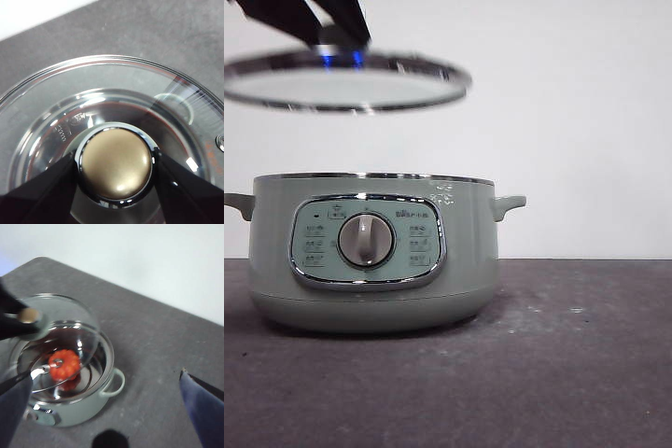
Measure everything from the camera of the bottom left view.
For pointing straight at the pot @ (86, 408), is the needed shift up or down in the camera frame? down
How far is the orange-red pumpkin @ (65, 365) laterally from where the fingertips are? left by 9.9 centimeters
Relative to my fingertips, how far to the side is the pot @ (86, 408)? left by 4.2 centimeters
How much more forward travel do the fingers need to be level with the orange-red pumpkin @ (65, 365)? approximately 32.7 centimeters
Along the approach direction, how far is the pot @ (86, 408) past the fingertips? approximately 24.7 centimeters
